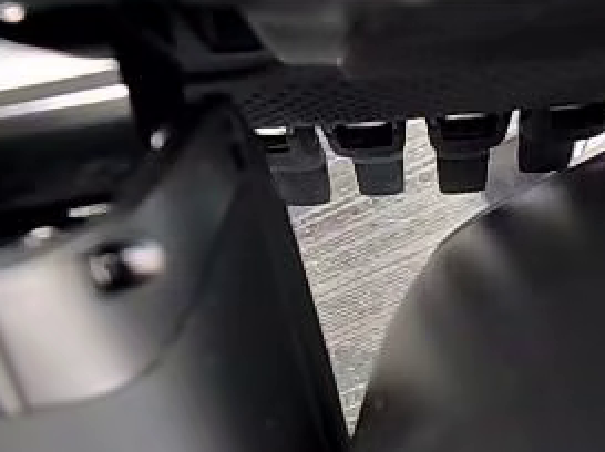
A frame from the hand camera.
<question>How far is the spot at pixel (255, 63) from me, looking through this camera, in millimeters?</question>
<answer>~73 mm</answer>
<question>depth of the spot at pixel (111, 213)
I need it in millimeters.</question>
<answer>~53 mm</answer>
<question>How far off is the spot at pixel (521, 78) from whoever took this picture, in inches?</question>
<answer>~3.1 in</answer>
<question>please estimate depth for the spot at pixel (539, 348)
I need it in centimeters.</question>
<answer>~7.2 cm</answer>
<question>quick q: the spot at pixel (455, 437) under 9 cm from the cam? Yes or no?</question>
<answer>Yes</answer>
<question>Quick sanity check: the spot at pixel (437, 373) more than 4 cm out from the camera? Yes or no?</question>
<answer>Yes</answer>
